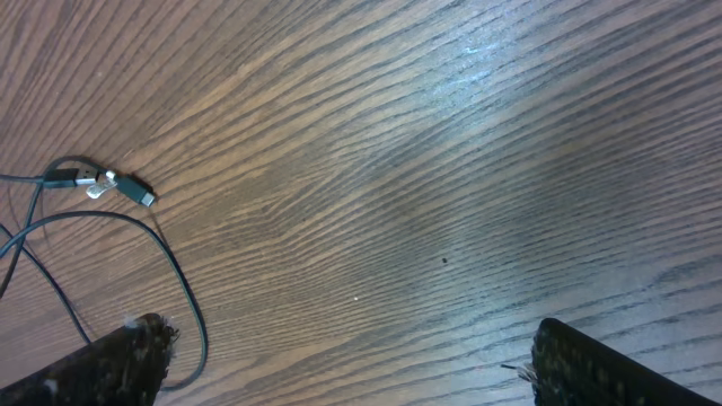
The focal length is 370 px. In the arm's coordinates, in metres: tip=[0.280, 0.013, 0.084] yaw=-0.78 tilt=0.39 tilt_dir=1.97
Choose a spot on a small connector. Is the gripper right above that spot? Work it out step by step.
Small connector: at (131, 186)
Where the gripper would land: (427, 221)
Error right in the image ≈ -0.202 m
Error up in the image ≈ 0.000 m
Image right, in the arm's axes = (cos(yaw), sin(yaw)) = (cos(-0.78), sin(-0.78)) = (0.711, -0.703)
Image up, in the arm's axes = (-sin(yaw), cos(yaw)) = (0.703, 0.711)
Move = error right × image right + error up × image up = -0.202 × (0.711, -0.703) + 0.000 × (0.703, 0.711) = (-0.144, 0.142) m
Target = tip + move = (0.280, 0.013) + (-0.144, 0.142) = (0.136, 0.155) m
Length of the move = √((-0.144)² + 0.142²) = 0.202 m
Lined up (within 0.02 m)? 0.202 ≥ 0.02, so no
